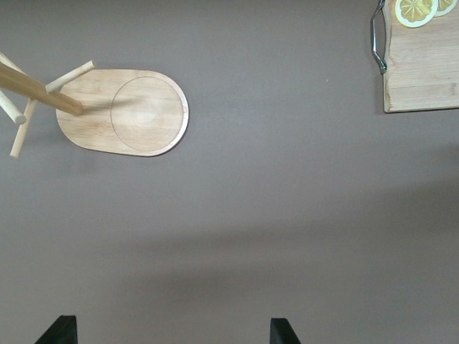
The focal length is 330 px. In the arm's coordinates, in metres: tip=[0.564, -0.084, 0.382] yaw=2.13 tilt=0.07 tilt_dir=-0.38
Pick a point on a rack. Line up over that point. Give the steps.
Rack: pixel (2, 71)
Going straight down, the gripper lands at: (201, 207)
Error right in the picture ≈ -0.190 m
Error up in the picture ≈ 0.173 m
Picture right, in the arm's axes = (cos(yaw), sin(yaw)) = (cos(2.13), sin(2.13)) = (-0.531, 0.848)
Picture up, in the arm's axes = (-sin(yaw), cos(yaw)) = (-0.848, -0.531)
Move = error right × picture right + error up × picture up = -0.190 × (-0.531, 0.848) + 0.173 × (-0.848, -0.531) = (-0.046, -0.253) m
Goal = tip + move = (0.564, -0.084) + (-0.046, -0.253) = (0.518, -0.337) m
Distance to move = √((-0.046)² + (-0.253)²) = 0.257 m
Already lined up (within 0.02 m)? 0.257 ≥ 0.02, so no
